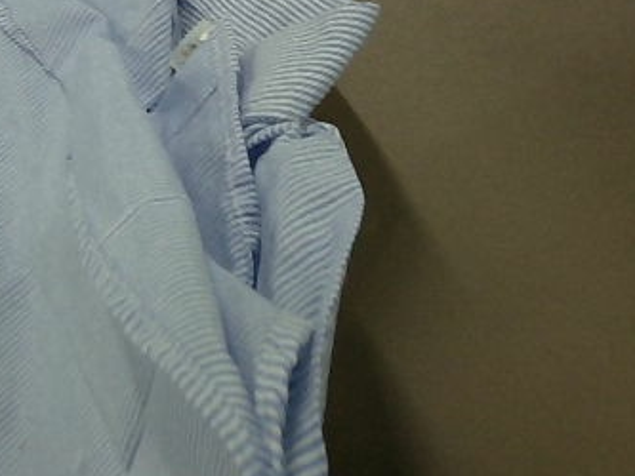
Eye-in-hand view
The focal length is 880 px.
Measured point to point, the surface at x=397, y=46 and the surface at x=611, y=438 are 0.16 m apart.
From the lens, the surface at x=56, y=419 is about 0.32 m away.
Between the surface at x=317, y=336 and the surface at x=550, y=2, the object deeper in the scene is the surface at x=550, y=2.
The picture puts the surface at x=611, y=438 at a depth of 0.30 m.
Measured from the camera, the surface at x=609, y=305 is 0.31 m away.
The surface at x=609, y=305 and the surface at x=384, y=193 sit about 0.08 m from each other.
